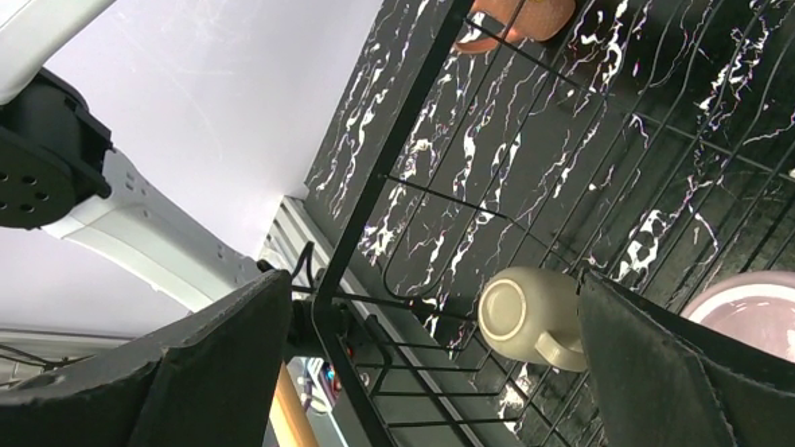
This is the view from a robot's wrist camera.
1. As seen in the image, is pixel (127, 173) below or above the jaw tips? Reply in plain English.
In the image, pixel (127, 173) is above the jaw tips.
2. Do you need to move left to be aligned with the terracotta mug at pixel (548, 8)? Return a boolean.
False
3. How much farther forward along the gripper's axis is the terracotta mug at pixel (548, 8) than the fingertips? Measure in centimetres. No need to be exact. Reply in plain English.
The axial distance from the jaws to the terracotta mug at pixel (548, 8) is 33 cm.
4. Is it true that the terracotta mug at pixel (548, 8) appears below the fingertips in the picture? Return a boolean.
False.
